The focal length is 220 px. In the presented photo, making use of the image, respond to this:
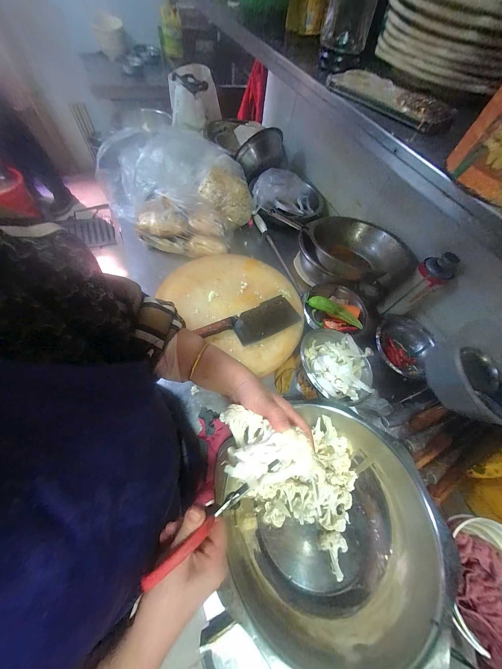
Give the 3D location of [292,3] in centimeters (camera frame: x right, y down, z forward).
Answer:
(8.2, -64.5, 42.6)

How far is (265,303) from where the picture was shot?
62.8 centimetres

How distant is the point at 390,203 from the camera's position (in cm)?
72.1

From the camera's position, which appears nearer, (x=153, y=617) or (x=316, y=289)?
(x=153, y=617)

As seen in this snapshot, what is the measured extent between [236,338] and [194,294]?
0.592ft

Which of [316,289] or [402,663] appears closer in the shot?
[402,663]

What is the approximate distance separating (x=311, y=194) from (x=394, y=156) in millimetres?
716

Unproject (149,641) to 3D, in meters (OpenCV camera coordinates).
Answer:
(-0.094, 0.285, 0.203)

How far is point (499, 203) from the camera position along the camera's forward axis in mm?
201

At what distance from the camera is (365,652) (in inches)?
10.77

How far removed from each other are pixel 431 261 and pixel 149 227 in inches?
31.24

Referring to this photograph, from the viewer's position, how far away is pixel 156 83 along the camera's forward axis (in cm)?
134.6

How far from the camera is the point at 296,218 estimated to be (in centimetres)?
83.9

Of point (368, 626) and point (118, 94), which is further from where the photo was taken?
point (118, 94)

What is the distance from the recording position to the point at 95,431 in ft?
0.63

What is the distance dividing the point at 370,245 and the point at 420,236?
13.6 centimetres

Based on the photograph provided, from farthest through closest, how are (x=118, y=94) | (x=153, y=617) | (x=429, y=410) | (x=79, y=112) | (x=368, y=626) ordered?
1. (x=79, y=112)
2. (x=118, y=94)
3. (x=429, y=410)
4. (x=368, y=626)
5. (x=153, y=617)

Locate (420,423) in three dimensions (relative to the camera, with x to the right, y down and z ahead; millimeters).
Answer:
(364, 192, 469)

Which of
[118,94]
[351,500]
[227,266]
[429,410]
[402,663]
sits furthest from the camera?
[118,94]

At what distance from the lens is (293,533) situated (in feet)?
1.38

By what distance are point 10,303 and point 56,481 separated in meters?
0.14

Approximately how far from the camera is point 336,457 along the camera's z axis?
0.46 meters

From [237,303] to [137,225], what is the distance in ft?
1.28
